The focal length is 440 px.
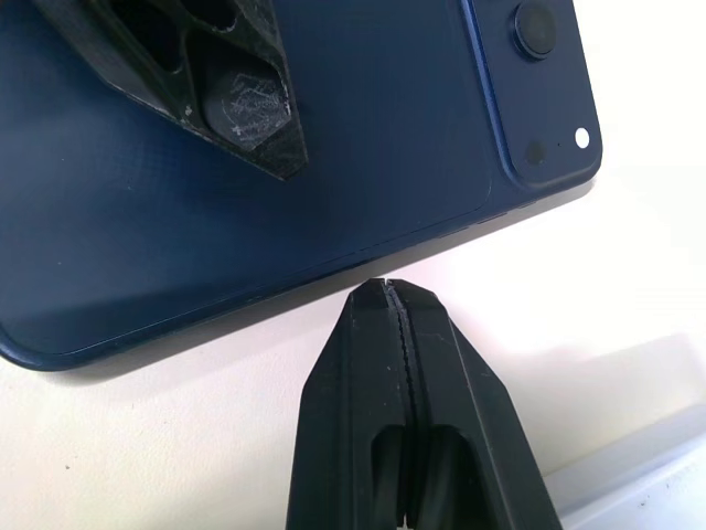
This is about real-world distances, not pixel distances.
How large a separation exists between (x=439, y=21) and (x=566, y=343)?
4.63 inches

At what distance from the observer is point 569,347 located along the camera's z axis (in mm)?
156

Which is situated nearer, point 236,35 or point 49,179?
point 236,35

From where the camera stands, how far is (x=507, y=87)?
14.2 cm

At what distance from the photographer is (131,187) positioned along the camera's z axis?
97 mm

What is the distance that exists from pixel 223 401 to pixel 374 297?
0.177 ft

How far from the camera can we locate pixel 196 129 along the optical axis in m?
0.074

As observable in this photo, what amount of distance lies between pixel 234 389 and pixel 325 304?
0.032 m

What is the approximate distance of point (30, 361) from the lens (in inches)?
3.64

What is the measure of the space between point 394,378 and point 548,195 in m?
0.116

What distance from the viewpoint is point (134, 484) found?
10.3cm

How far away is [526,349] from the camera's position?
150mm

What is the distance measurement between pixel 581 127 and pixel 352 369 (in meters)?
0.139

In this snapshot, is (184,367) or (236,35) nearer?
(236,35)

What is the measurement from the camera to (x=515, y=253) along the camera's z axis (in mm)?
150

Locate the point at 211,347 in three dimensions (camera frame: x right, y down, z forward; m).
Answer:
(-0.035, 0.021, 0.111)

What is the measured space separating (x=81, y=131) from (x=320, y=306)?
6.9 centimetres

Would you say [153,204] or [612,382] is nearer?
[153,204]

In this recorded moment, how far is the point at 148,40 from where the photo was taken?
0.064 meters

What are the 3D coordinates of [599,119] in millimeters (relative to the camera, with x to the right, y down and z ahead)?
(96, -55, 165)

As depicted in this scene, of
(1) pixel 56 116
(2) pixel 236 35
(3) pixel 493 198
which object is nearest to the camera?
(2) pixel 236 35

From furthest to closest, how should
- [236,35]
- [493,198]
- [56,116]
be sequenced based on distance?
[493,198] > [56,116] > [236,35]

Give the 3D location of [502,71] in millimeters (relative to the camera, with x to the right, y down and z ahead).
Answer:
(50, -63, 141)
